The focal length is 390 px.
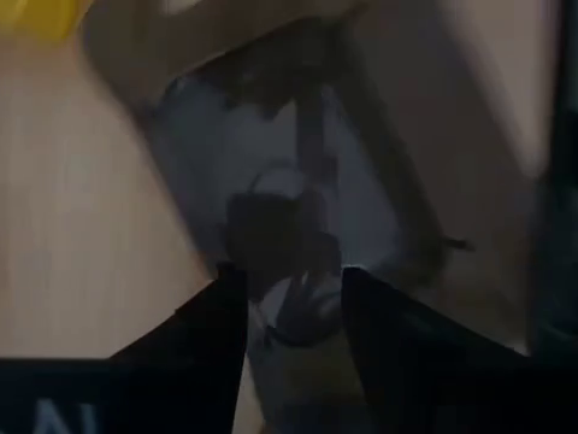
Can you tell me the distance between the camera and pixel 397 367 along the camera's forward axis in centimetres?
7.5

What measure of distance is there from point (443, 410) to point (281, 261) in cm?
16.6

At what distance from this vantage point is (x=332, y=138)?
0.763 ft

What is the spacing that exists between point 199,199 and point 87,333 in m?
0.103

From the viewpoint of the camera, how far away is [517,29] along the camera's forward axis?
0.834 feet

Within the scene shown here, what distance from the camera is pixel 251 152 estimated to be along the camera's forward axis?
0.226m

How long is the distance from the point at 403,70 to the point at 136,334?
224 mm

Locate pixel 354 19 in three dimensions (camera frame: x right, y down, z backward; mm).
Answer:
(39, -118, -236)

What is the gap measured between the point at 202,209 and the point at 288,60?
0.330ft

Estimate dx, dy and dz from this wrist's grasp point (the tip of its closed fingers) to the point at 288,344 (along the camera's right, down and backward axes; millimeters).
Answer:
(-4, 52, -112)

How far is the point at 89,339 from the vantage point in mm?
222

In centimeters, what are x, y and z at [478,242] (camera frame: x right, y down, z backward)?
(11.3, 1.6, -23.9)

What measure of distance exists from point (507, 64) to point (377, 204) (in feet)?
0.412

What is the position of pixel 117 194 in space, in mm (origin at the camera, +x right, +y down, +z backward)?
(-101, -13, -224)

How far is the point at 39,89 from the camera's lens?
0.717 feet

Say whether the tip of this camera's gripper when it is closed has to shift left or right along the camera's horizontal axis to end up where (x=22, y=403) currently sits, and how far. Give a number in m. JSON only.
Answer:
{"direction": "left", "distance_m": 0.027}

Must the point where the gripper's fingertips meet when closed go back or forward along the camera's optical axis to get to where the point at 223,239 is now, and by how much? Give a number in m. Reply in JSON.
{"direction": "forward", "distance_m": 0.114}

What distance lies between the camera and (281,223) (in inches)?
8.91

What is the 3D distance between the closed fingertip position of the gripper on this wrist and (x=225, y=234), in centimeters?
12.1

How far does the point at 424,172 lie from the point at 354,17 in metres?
0.102

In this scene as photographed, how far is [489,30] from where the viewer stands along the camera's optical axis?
25.2 centimetres

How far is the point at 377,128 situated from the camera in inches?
9.29
